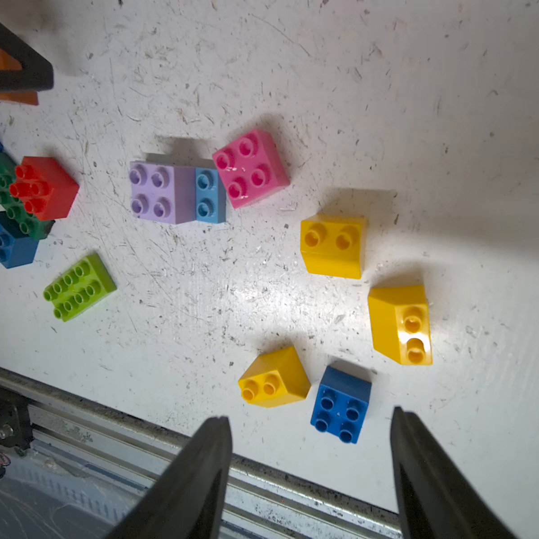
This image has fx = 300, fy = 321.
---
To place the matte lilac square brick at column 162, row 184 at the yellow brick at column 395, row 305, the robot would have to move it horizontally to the right in the image.
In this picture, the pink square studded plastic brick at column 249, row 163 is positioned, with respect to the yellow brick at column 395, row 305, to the left.
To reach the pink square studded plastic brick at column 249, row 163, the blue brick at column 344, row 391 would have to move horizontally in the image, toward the left.
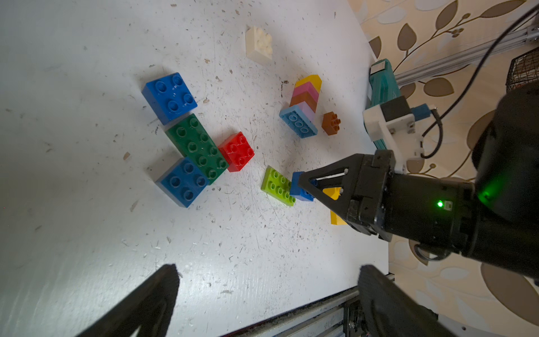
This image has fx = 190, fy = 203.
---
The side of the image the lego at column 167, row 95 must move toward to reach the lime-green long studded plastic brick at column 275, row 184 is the right.
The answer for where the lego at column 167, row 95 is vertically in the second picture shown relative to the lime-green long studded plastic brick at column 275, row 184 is up.
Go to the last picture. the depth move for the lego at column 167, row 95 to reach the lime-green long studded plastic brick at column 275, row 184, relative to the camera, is farther
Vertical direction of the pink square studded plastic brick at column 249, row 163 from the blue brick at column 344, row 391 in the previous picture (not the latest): up
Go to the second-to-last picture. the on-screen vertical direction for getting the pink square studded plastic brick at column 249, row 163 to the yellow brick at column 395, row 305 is down
